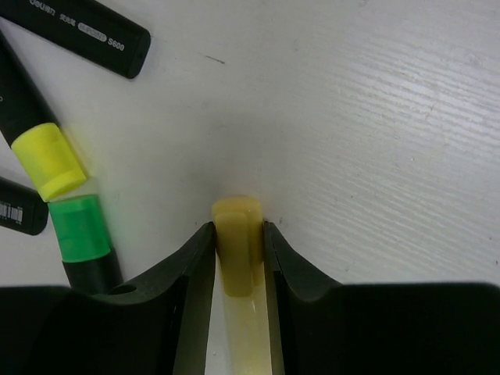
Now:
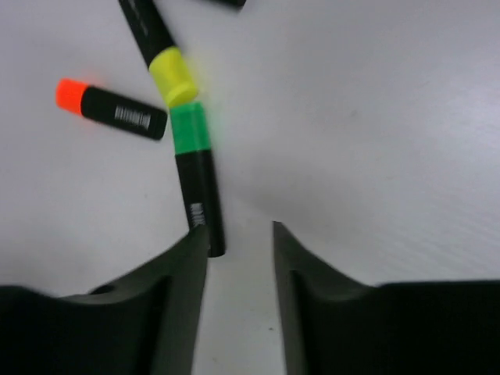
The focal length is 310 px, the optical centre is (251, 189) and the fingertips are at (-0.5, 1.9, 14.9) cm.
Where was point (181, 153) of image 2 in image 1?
[71, 262]
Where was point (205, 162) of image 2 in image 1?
[102, 271]
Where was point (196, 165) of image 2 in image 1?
[91, 277]
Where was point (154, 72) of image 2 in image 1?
[20, 153]
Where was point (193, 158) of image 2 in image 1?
[87, 269]
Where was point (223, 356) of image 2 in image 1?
out of view
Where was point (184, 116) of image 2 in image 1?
[71, 217]
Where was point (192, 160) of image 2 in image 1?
[86, 271]
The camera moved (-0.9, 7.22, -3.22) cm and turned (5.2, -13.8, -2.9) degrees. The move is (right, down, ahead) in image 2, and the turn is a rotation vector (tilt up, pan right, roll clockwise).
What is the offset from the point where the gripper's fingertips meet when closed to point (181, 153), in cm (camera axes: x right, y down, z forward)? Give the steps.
Same point in image 1: (71, 262)
Lens distortion: small
With the camera's turn undone = (71, 262) rotated by (-5.2, 13.8, 2.9) degrees = (154, 277)
Disparity in y = 277 - 153 = 124 px
Pixels from centre = 277 - 189 = 88 px
Depth = (focal length · move down - pixels from centre · move ahead) / disparity = (310 · 7.22 - 88 · (-3.22)) / 124 = (2238.2 - (-283.36)) / 124 = 2521.56 / 124 = 20.3 cm
Right of the camera = (x - centre x) · depth / focal length = (181 - 251) · 20.3 / 310 = -4.6 cm
Down from the camera = (y - centre y) · depth / focal length = (153 - 189) · 20.3 / 310 = -2.4 cm
Offset = (right, down, depth) - fingertips = (-4.6, -2.4, 20.3) - (-0.5, 1.9, 14.9) = (-4.1, -4.3, 5.4) cm
Would the fingertips close on that exact spot? no
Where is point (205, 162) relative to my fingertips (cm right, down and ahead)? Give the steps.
Same point in image 1: (102, 271)
Lens distortion: small
With the camera's turn undone = (102, 271) rotated by (-5.2, 13.8, 2.9) degrees = (179, 288)
Disparity in y = 288 - 162 = 126 px
Pixels from centre = 288 - 189 = 99 px
Depth = (focal length · move down - pixels from centre · move ahead) / disparity = (310 · 7.22 - 99 · (-3.22)) / 126 = (2238.2 - (-318.78)) / 126 = 2556.98 / 126 = 20.3 cm
Right of the camera = (x - centre x) · depth / focal length = (205 - 251) · 20.3 / 310 = -3.0 cm
Down from the camera = (y - centre y) · depth / focal length = (162 - 189) · 20.3 / 310 = -1.8 cm
Offset = (right, down, depth) - fingertips = (-3.0, -1.8, 20.3) - (-0.5, 1.9, 14.9) = (-2.5, -3.7, 5.4) cm
Would the fingertips close on that exact spot? no
